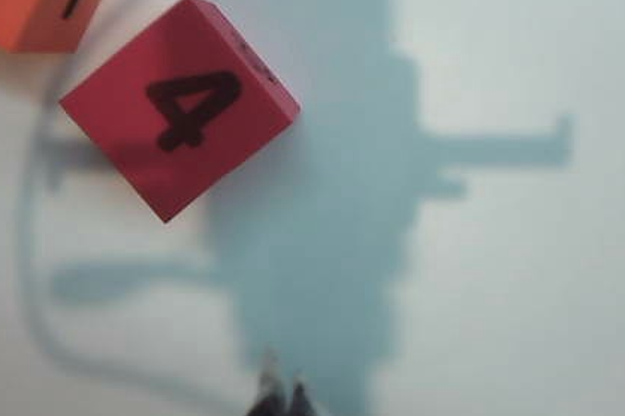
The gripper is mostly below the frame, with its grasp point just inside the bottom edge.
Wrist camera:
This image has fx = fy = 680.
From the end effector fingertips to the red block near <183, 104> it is 12.5 centimeters.
